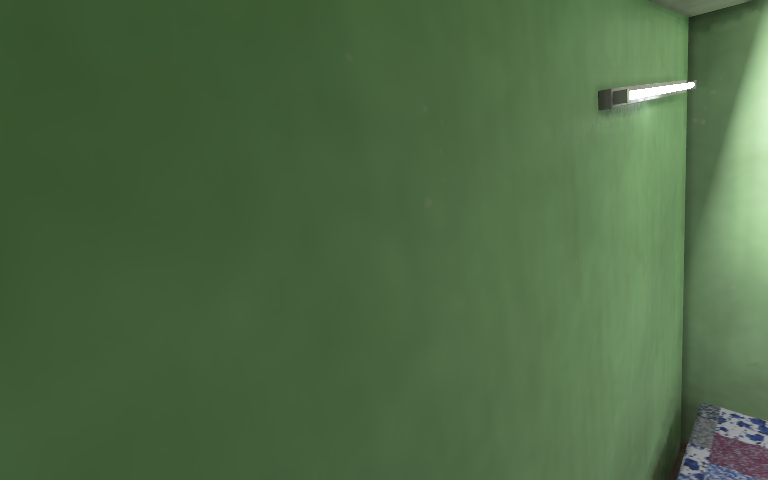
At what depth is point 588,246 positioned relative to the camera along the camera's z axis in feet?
4.26

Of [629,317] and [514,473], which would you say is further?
[629,317]

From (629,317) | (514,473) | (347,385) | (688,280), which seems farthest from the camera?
(688,280)

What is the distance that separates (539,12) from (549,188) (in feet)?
1.38

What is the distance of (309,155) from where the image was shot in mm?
535

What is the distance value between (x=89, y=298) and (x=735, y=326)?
3161 mm

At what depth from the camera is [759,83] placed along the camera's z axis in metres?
2.06

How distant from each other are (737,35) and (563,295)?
196.5 centimetres

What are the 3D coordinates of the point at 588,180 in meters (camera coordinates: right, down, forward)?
(0.634, -0.185, 1.265)

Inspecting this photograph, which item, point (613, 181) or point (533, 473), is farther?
point (613, 181)

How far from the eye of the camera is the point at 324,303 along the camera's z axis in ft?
1.86

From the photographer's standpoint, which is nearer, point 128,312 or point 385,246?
point 128,312

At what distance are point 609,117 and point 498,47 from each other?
2.413ft

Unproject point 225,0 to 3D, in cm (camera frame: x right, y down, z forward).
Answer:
(-17.3, -26.2, 44.6)

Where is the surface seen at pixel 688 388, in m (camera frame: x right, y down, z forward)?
(2.016, 0.983, 2.700)

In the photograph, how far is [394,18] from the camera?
630mm

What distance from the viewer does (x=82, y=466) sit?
1.242 feet

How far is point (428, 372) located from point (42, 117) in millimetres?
645

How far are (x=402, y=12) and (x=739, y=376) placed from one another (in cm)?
306.0

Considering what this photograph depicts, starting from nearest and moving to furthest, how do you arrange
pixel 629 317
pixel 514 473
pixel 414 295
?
pixel 414 295 → pixel 514 473 → pixel 629 317

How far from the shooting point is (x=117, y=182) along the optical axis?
1.263 feet

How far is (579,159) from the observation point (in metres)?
1.20

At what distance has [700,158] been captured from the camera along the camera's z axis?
7.589ft
